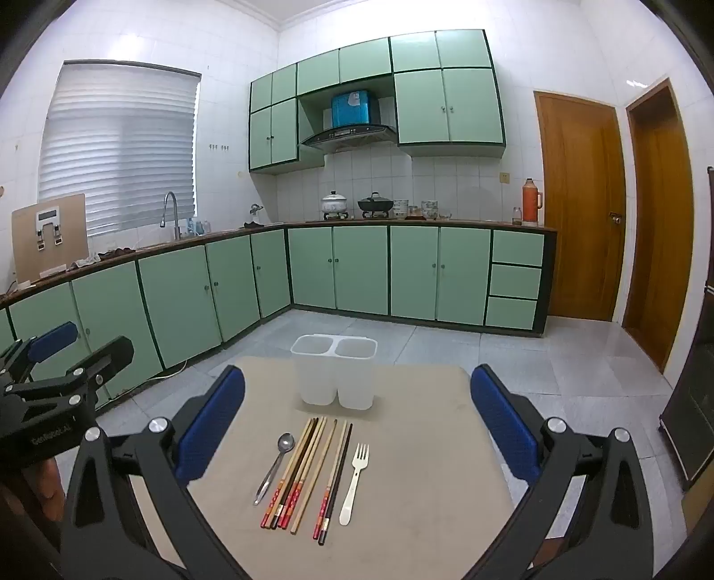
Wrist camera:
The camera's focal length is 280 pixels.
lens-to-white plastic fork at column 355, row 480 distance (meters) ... 0.33
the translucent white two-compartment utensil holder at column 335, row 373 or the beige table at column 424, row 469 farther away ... translucent white two-compartment utensil holder
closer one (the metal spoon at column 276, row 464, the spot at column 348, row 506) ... spot at column 348, row 506
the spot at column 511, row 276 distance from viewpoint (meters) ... 1.64
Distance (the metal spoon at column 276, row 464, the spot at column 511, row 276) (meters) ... 1.77
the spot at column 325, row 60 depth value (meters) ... 1.75
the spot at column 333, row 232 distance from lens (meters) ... 2.12
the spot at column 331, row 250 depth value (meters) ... 2.17
